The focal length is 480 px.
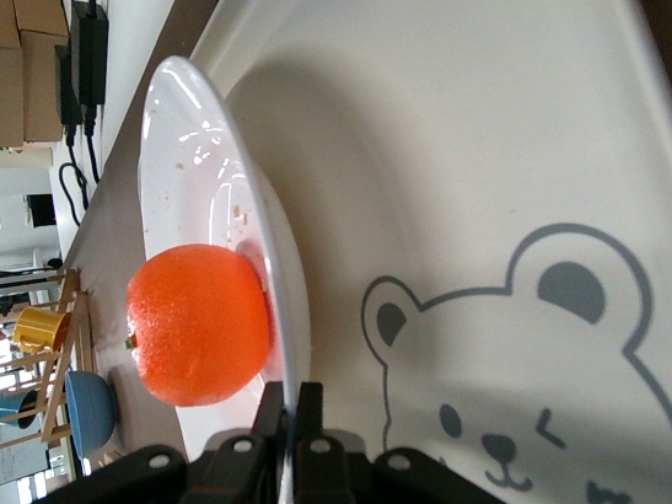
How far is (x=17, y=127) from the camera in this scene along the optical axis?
2.695 ft

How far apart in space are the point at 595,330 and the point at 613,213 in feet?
0.093

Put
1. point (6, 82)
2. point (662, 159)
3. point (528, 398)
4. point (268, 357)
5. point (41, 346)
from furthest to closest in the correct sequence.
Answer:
point (41, 346) → point (6, 82) → point (268, 357) → point (528, 398) → point (662, 159)

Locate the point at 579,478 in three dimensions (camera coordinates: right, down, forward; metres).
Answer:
(0.062, 0.058, 0.123)

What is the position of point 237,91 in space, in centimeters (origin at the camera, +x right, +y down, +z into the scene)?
(-5.3, -8.6, 25.1)

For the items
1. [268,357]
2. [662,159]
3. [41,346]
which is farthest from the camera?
[41,346]

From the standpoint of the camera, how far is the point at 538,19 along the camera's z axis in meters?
0.116

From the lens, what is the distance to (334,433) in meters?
0.137

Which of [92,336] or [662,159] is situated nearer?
[662,159]

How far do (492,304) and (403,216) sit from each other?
4.2 centimetres

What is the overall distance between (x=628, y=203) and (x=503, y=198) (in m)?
0.032

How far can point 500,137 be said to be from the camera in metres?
0.129

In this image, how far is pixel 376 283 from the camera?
0.178 metres

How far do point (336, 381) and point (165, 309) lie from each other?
0.258 feet

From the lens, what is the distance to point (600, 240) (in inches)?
4.38

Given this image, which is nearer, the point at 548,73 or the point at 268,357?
the point at 548,73

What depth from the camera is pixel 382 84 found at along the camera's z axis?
0.533 ft

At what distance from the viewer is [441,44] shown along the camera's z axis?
5.52 inches

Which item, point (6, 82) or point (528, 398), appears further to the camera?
point (6, 82)

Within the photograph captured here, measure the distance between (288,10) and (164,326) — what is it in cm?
14.3

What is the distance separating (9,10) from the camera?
68.0cm

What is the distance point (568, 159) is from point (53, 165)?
1.220m

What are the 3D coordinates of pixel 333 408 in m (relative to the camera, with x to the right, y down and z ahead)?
(-0.001, 0.069, 0.213)
